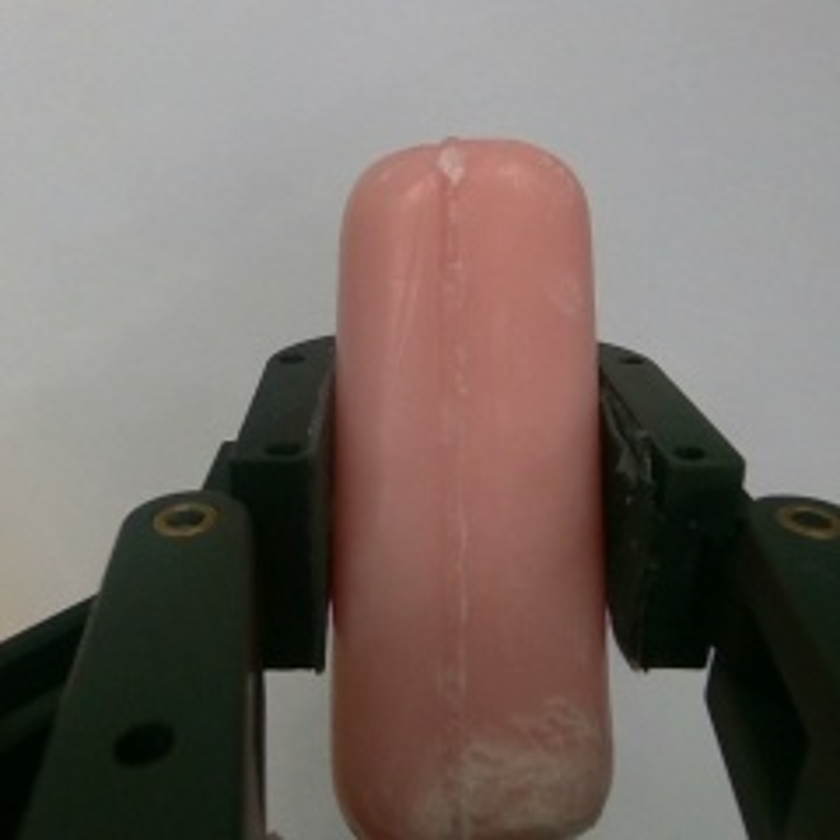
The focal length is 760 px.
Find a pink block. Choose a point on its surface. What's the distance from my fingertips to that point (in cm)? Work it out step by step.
Where the fingertips would meet: at (439, 387), depth ≈ 10.8 cm
Pink block: at (470, 603), depth ≈ 6.9 cm
Forward = object depth − fingertip depth = 6.9 − 10.8 = -3.9 cm
Right of the fingertips ≈ 0.1 cm
Down from the fingertips ≈ 2.1 cm
Distance = √(forward² + right² + down²) = √((-3.9)² + 0.1² + 2.1²) = 4.4 cm
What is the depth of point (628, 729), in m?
0.193
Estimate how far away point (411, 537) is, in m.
0.072
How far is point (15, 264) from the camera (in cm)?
23.8
